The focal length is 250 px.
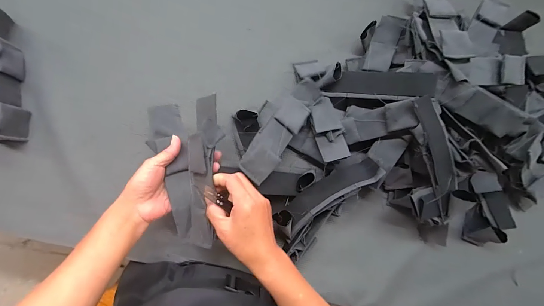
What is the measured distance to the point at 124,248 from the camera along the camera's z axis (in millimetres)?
309

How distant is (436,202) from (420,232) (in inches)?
4.58

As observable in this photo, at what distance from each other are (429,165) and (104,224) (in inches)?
17.77

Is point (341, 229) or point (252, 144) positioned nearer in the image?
point (252, 144)

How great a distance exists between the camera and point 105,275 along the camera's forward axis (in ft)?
0.949

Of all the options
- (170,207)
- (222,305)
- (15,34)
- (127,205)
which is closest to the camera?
(222,305)

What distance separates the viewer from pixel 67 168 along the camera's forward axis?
428 millimetres

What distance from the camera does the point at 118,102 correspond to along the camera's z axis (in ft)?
1.460

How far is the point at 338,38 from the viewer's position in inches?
19.85

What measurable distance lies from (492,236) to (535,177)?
13.2 cm

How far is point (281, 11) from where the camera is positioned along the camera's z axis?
0.524m

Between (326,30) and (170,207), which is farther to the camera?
(326,30)

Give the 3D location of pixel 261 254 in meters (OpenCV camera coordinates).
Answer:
(-0.012, 0.115, 0.288)

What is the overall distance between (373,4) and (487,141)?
342mm

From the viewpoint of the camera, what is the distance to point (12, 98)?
1.288 feet

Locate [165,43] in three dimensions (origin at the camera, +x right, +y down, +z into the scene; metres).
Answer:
(-0.200, -0.206, 0.478)

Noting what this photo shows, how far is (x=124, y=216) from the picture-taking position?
315 mm

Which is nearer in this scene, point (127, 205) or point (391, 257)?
point (127, 205)

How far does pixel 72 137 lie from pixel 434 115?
590mm

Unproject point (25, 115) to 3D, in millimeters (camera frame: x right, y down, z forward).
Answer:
(-382, -59, 394)

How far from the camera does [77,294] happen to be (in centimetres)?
26.6

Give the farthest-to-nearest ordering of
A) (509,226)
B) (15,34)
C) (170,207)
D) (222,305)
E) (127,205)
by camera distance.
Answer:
(509,226) > (15,34) > (170,207) > (127,205) > (222,305)

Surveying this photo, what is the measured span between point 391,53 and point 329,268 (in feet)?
1.317
